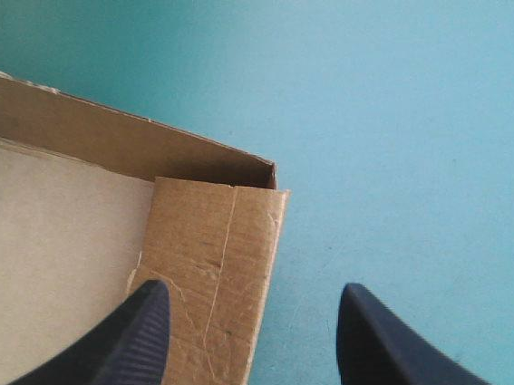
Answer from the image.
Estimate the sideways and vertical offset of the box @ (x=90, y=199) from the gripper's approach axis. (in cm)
left: 11.0, then down: 3.6

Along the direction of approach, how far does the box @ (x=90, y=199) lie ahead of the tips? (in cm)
18.0

